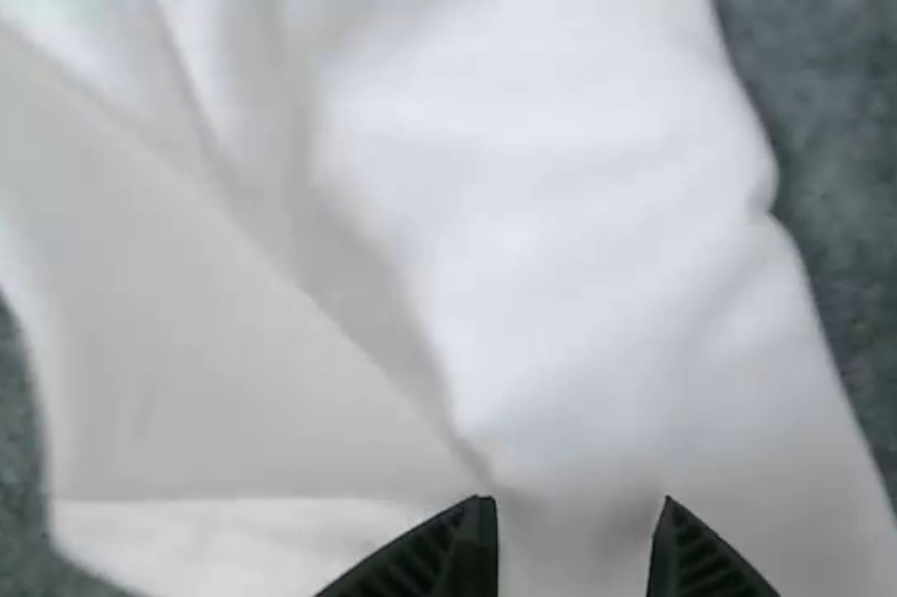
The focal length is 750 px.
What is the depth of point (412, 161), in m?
0.117
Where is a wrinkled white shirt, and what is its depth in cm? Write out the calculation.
Pixel: (498, 282)
Endpoints: (38, 398), (846, 398)
Span in the image = 846 - 38 = 808 px
Real span ≈ 13.9 cm
Distance = focal length × real span / span in the image = 750 × 13.9 / 808 = 12.9 cm
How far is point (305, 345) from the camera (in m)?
0.126
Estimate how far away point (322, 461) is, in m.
0.133
